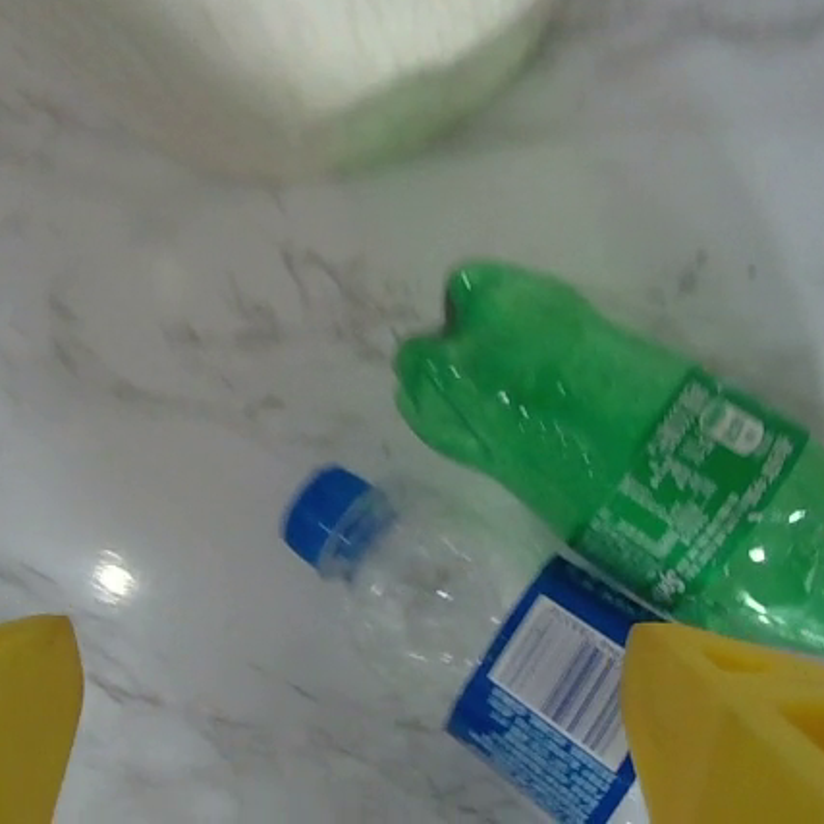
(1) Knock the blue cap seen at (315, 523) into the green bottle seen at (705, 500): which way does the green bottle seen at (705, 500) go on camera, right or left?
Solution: right
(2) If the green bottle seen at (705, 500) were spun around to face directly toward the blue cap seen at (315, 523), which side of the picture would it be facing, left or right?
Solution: left
